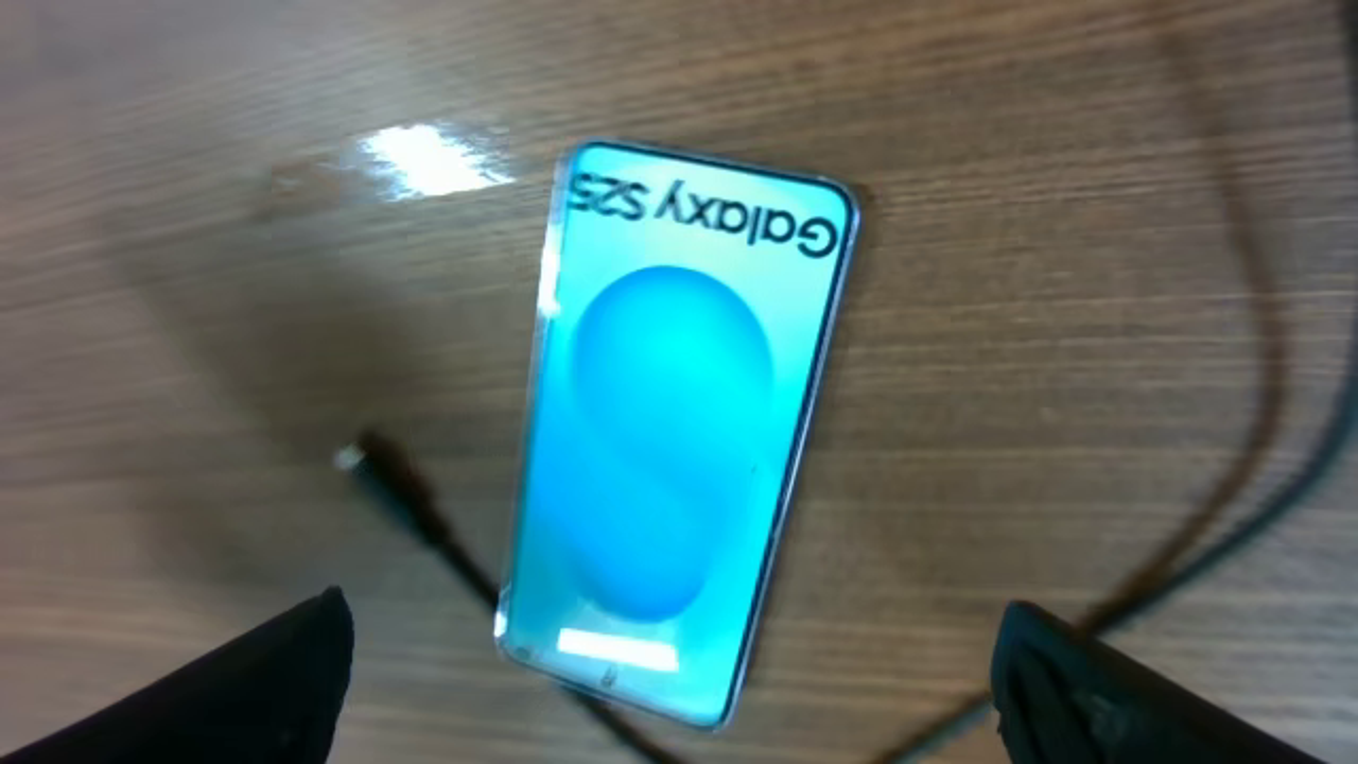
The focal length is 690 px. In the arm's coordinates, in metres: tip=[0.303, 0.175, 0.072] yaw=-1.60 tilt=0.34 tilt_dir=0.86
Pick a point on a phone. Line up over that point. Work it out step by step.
Phone: at (701, 242)
Going straight down, the gripper lands at: (754, 466)
Gap right in the picture ≈ -0.015 m
Gap up in the picture ≈ 0.052 m
Picture right, in the arm's axes = (cos(yaw), sin(yaw)) = (cos(-1.60), sin(-1.60)) = (-0.029, -1.000)
Picture up, in the arm's axes = (-sin(yaw), cos(yaw)) = (1.000, -0.029)
Move = gap right * picture right + gap up * picture up = -0.015 * (-0.029, -1.000) + 0.052 * (1.000, -0.029) = (0.052, 0.013) m
Goal = tip + move = (0.303, 0.175) + (0.052, 0.013) = (0.355, 0.188) m
Length of the move = sqrt(0.052^2 + 0.013^2) = 0.054 m
Already lined up (within 0.02 m)? 0.054 >= 0.02, so no
